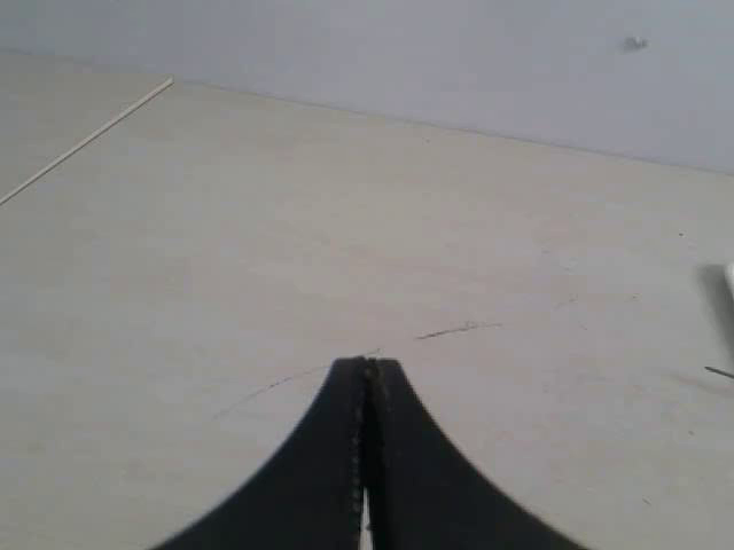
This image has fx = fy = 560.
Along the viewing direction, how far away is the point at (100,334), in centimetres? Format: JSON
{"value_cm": 36}
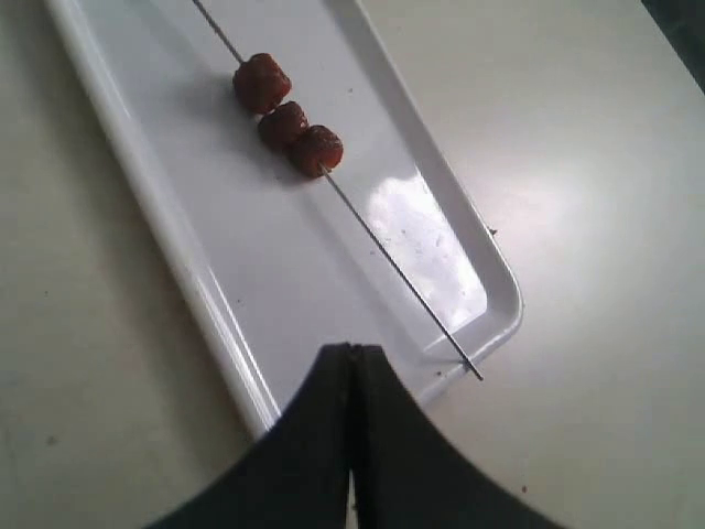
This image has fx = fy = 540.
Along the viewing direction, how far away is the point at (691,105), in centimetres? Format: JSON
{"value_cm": 71}
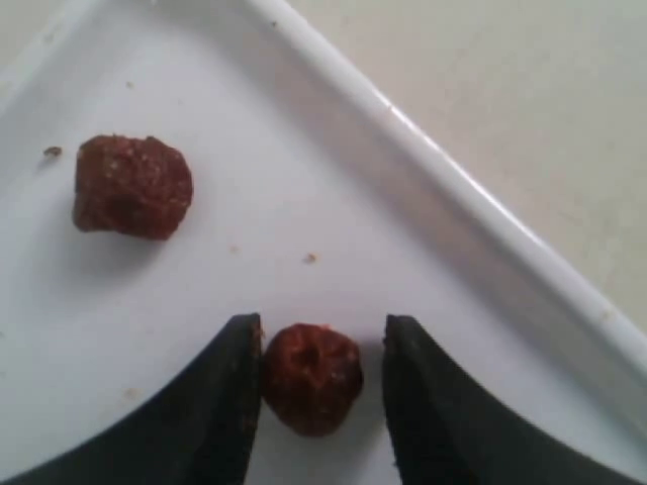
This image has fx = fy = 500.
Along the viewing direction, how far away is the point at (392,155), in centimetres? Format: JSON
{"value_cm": 12}
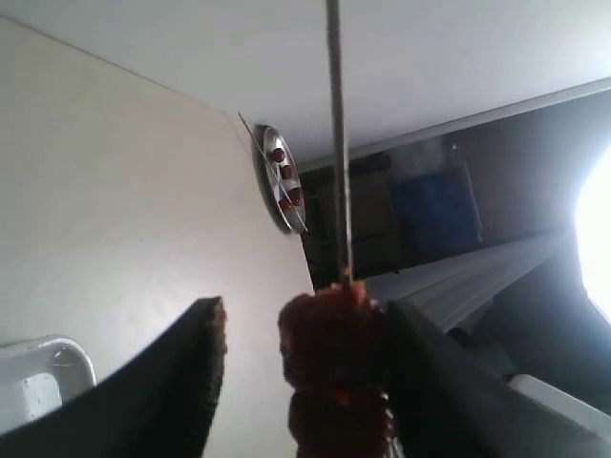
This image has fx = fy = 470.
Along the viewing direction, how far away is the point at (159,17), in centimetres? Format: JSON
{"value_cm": 38}
